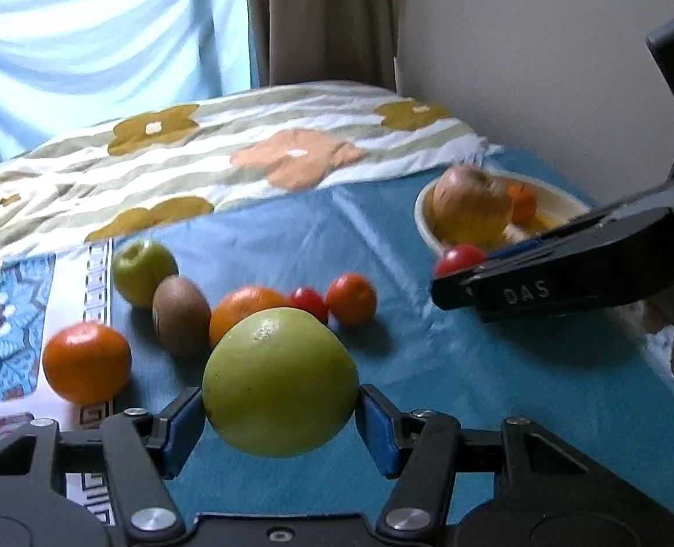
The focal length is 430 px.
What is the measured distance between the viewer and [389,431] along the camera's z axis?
10.7 centimetres

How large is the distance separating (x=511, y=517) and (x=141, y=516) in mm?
61

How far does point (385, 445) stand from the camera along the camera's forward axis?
0.107m

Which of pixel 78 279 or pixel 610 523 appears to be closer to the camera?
pixel 610 523

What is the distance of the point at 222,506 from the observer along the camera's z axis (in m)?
0.206

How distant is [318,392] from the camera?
126 mm

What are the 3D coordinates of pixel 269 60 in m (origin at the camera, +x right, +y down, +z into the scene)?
(-0.229, -0.799, 1.460)

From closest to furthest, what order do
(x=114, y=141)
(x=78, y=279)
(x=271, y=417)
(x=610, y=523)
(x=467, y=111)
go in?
(x=610, y=523) < (x=271, y=417) < (x=78, y=279) < (x=114, y=141) < (x=467, y=111)

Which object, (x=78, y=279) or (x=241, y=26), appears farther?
(x=241, y=26)

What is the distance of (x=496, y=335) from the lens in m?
0.305

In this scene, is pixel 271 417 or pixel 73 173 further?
pixel 73 173

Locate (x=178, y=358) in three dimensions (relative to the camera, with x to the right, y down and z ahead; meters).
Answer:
(-0.111, 0.060, 0.286)

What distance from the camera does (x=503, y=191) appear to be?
13.85 inches

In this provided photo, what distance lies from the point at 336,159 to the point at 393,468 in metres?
0.898

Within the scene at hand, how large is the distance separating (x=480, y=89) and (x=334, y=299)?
1.162 m

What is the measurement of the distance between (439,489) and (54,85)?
1.709 m

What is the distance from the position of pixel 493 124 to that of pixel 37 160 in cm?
135.3

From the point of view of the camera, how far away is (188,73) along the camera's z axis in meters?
1.459

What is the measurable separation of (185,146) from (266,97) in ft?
1.129

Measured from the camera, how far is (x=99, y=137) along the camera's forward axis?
1.086 m

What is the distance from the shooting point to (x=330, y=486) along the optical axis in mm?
220

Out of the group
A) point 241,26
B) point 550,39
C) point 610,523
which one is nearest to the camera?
point 610,523

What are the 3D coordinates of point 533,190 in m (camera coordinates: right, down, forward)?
(0.214, -0.090, 0.428)
